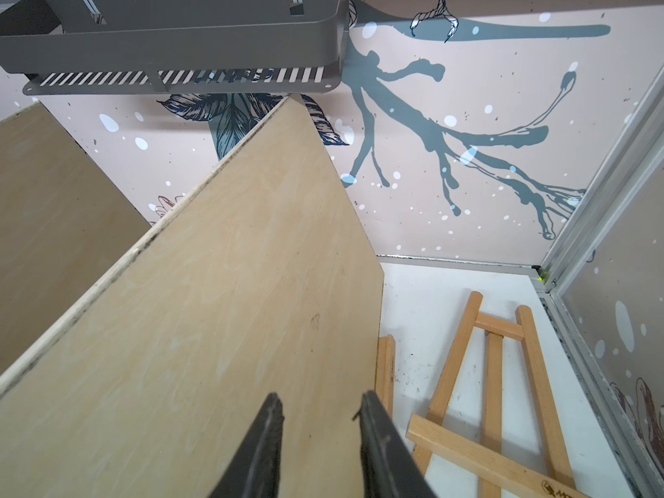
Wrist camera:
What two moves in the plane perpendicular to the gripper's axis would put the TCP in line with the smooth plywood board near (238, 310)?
It's 54 millimetres to the left and 26 millimetres down.
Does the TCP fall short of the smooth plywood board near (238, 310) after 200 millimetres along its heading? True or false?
false
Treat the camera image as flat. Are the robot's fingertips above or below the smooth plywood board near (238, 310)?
In the camera image, the robot's fingertips are below the smooth plywood board near (238, 310).
